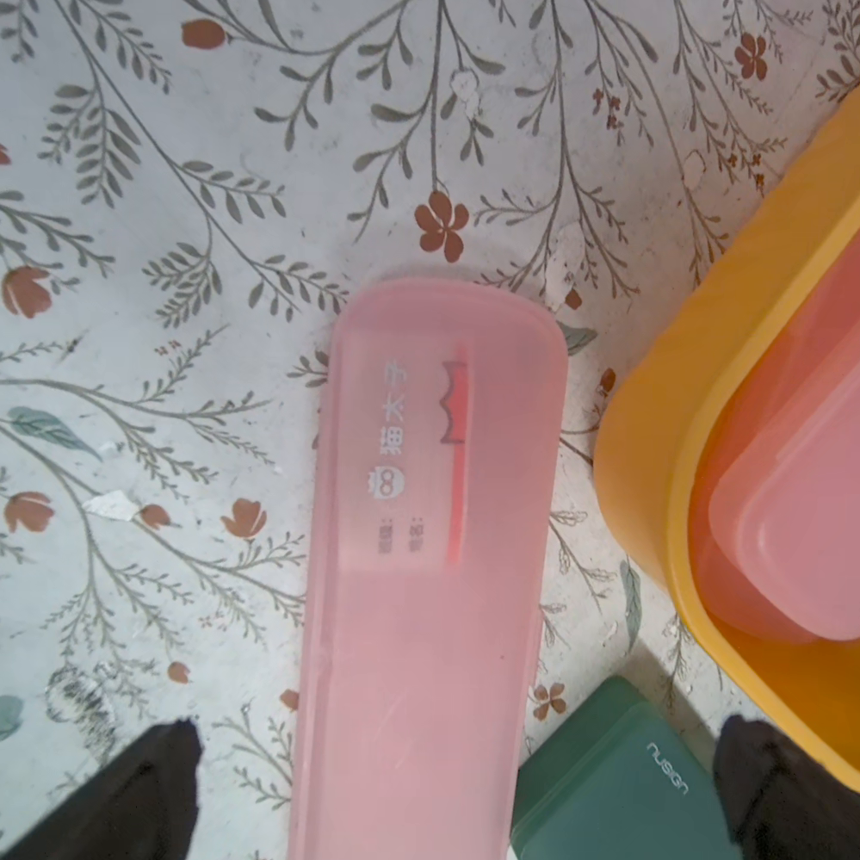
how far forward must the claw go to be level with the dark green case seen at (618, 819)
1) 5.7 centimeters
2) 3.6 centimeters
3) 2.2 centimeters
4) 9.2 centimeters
1
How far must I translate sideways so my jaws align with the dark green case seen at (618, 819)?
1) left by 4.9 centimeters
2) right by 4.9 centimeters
2
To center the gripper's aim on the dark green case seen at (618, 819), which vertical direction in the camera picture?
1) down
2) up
1
